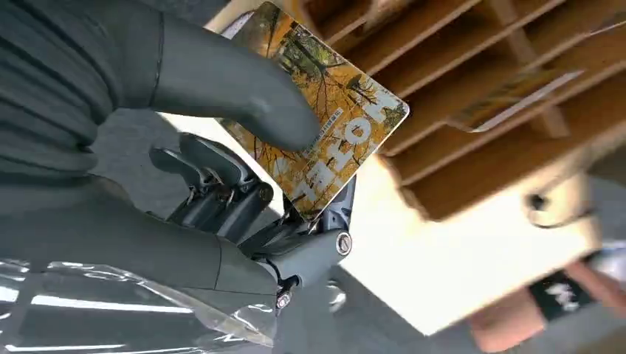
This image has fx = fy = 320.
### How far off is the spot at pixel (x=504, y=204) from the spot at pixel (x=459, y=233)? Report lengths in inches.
It comes to 2.7 in.

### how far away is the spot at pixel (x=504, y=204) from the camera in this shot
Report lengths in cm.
About 41.9 cm.

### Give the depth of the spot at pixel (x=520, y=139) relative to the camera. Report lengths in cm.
I'd say 21.8 cm.

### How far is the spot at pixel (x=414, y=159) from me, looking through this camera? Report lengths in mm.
Approximately 217 mm.

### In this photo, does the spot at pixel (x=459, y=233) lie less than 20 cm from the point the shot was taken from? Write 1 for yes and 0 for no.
0

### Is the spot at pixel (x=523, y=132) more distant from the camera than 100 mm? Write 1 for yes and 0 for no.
1

